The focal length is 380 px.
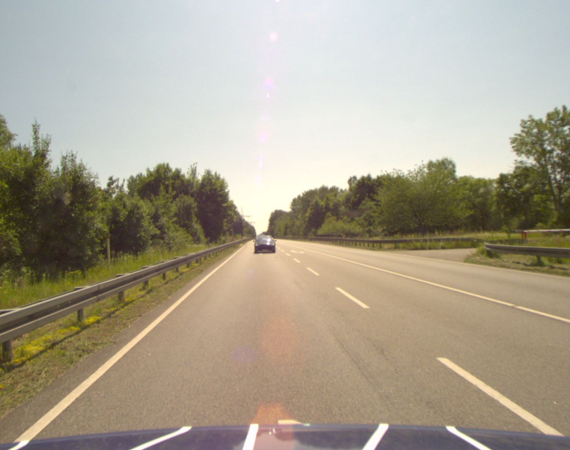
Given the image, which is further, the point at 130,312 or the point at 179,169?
the point at 179,169

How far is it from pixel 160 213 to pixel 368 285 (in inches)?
751

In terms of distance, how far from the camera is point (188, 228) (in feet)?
120

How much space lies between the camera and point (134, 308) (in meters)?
8.26

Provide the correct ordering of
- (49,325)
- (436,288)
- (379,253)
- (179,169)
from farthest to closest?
(179,169)
(379,253)
(436,288)
(49,325)

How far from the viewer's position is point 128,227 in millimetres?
20865

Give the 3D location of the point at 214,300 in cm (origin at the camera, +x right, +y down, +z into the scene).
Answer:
(-181, 188, 939)

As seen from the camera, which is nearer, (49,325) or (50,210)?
(49,325)

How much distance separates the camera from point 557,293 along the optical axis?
32.7ft

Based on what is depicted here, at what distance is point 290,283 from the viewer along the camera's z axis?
12520 millimetres

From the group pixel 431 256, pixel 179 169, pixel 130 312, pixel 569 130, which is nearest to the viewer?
pixel 130 312

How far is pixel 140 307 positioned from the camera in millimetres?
8416

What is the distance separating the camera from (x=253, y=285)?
12237 mm

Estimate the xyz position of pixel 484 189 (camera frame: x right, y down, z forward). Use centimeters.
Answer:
(2997, -532, 6125)

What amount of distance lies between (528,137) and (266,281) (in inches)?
1608

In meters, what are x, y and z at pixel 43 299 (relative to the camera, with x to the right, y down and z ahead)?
(-6.65, 2.05, 9.93)

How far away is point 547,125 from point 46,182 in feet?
148

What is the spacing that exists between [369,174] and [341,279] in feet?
214

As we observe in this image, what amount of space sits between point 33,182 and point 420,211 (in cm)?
3794

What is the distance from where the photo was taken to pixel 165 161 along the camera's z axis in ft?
195

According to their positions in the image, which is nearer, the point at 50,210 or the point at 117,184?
the point at 50,210

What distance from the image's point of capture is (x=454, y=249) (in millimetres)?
26944

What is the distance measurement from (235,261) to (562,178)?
32.7 m
